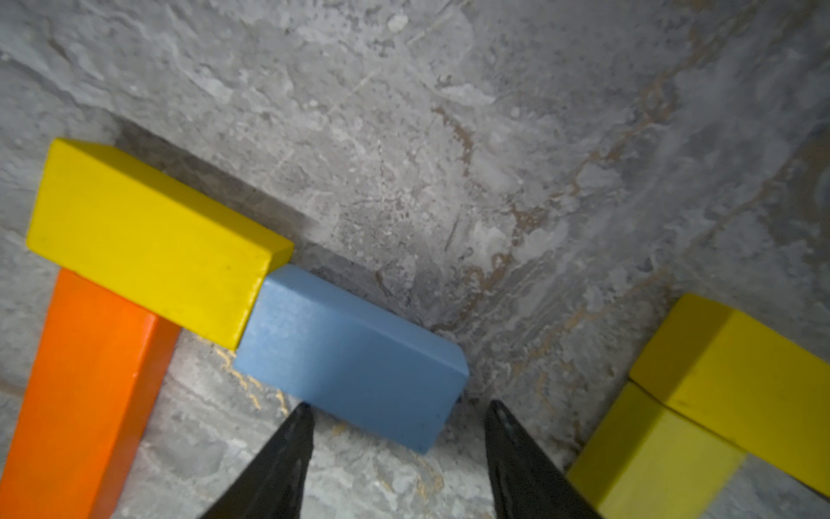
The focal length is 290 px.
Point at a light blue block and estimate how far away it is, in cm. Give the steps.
Pixel: (355, 360)
Edges: (252, 311), (451, 408)
Span in the image = sqrt((451 - 252)^2 + (408 - 311)^2) = 221 px
Real span: about 6.0 cm
Distance = focal length * real span / span in the image = 290 * 6.0 / 221 = 7.9 cm
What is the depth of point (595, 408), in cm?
9.7
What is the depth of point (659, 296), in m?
0.09
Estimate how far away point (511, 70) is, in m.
0.08
